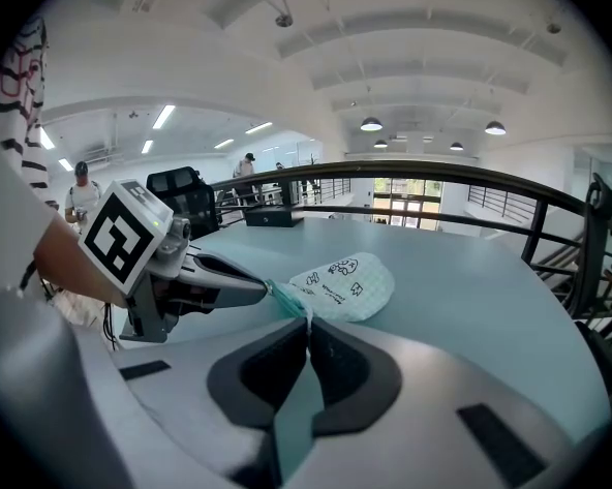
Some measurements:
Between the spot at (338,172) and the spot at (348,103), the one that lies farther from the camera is the spot at (348,103).
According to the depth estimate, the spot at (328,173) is 73.7 cm from the camera.
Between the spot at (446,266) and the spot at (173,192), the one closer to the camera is the spot at (446,266).
